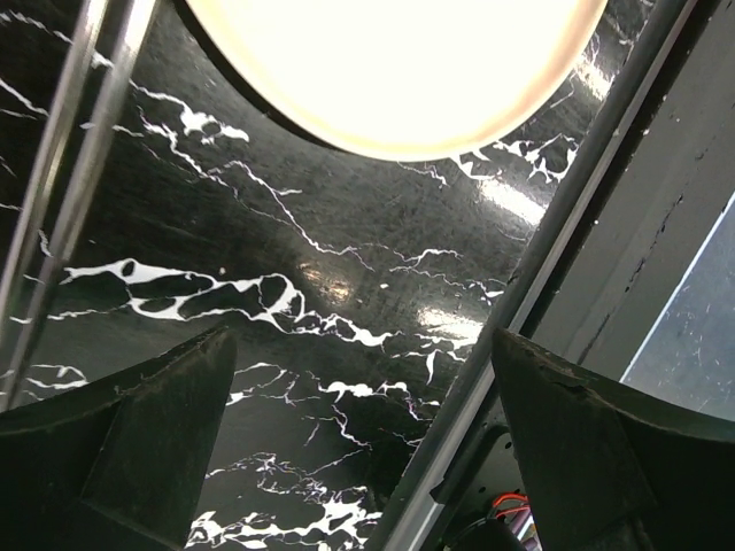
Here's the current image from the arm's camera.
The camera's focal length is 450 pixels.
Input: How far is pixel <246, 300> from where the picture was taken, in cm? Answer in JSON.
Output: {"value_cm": 21.0}
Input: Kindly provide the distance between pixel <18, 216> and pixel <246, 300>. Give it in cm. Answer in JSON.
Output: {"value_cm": 9.2}
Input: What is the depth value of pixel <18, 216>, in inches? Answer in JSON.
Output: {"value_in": 6.4}
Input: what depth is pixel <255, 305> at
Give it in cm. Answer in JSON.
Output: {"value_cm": 21.3}
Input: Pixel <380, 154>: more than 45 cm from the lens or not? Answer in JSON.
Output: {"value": false}
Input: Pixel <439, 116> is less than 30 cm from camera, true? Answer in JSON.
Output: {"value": true}
